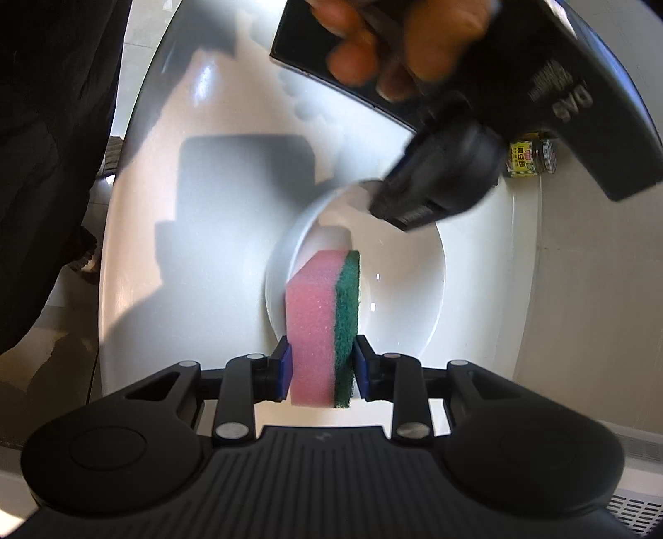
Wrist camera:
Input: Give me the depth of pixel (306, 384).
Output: It's 12.4cm away.
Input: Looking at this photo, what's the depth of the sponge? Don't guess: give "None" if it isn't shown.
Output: Somewhere near 12.2cm.
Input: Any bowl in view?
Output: yes
